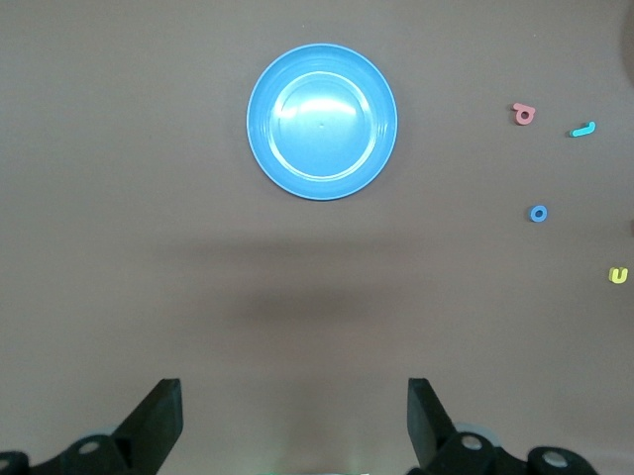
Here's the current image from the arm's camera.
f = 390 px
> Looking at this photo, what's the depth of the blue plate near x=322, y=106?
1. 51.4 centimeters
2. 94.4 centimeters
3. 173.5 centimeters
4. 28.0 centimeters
1. 51.4 centimeters
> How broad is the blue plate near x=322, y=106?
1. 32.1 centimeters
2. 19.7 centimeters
2. 19.7 centimeters
